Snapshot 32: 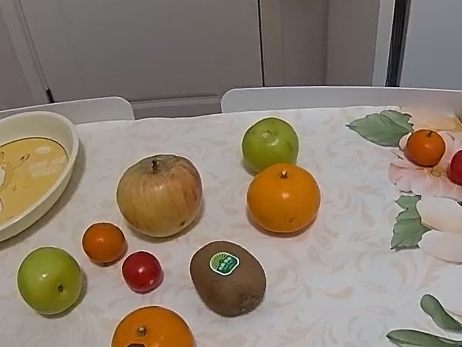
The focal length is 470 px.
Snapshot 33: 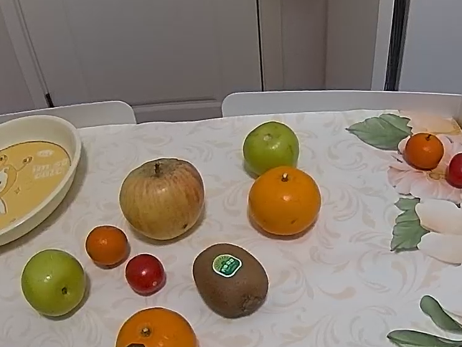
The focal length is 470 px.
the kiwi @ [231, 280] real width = 2.0 in
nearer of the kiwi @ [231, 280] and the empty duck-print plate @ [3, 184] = the kiwi
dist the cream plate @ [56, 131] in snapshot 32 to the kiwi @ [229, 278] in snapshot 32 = 12.2 in
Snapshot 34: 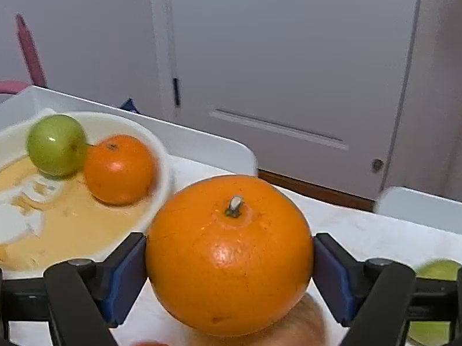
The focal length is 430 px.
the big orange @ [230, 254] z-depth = 4.7 in
